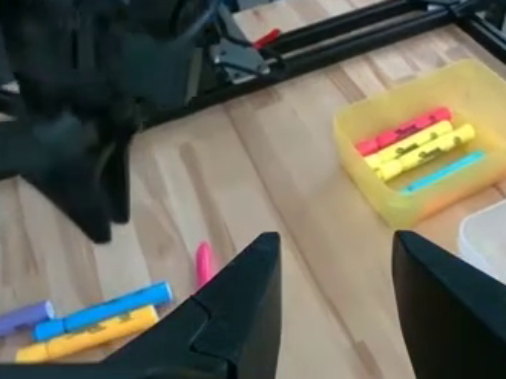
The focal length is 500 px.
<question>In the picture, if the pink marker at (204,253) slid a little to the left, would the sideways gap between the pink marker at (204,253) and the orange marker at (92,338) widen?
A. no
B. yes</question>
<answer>A. no</answer>
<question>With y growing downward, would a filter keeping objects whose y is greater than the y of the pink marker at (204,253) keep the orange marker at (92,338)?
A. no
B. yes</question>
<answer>B. yes</answer>
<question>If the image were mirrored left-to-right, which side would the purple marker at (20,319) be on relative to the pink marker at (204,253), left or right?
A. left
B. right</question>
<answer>B. right</answer>
